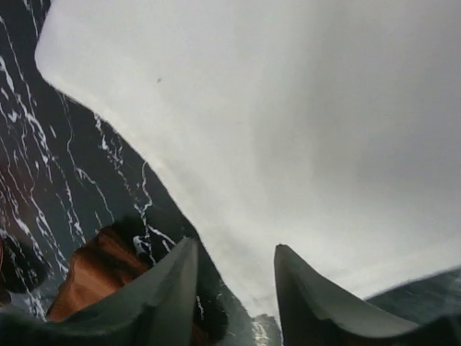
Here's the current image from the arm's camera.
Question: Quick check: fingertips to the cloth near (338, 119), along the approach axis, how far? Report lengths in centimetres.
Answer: 5.1 cm

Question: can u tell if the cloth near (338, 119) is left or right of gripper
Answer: Right

